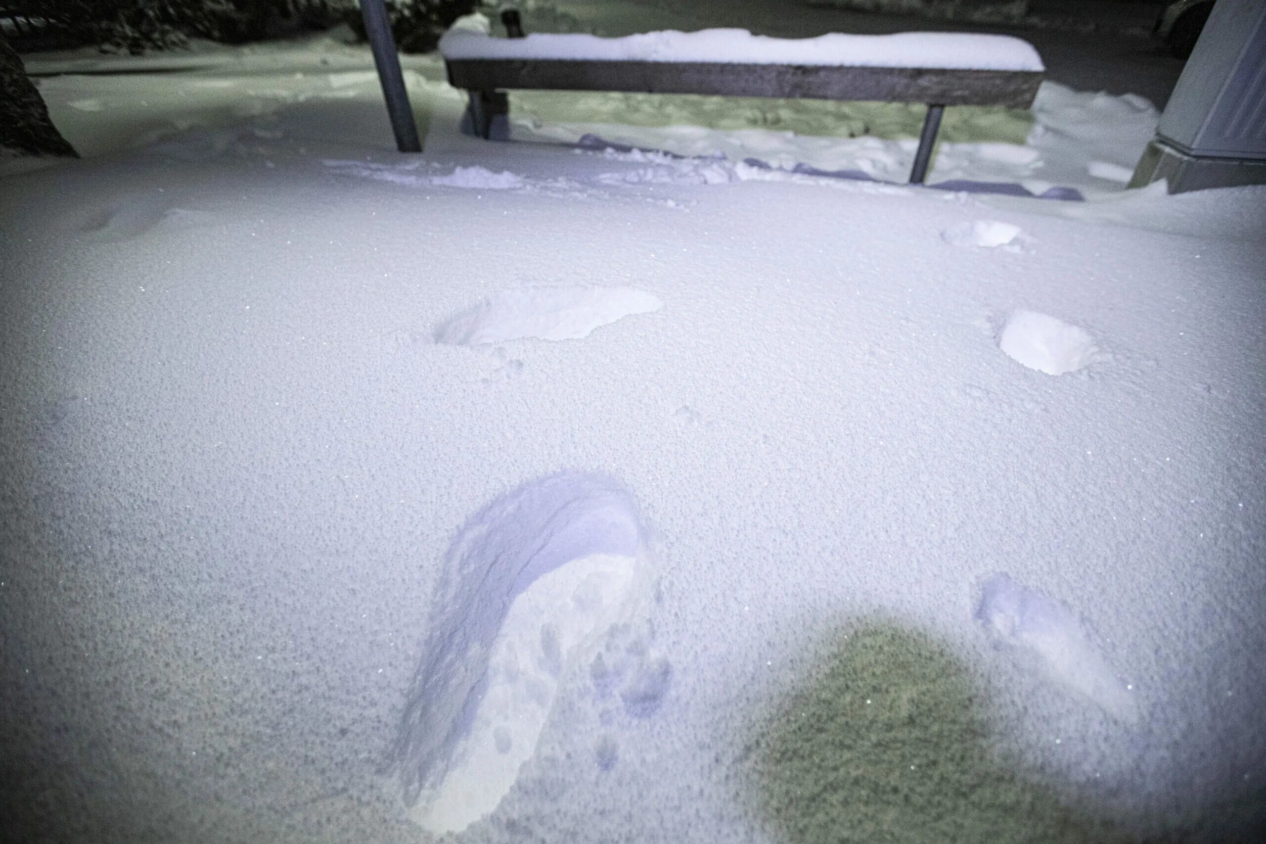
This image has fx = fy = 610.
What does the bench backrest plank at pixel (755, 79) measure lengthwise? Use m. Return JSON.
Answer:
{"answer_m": 1.760}
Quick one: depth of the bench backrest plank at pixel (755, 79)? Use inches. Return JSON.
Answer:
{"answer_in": 72.1}
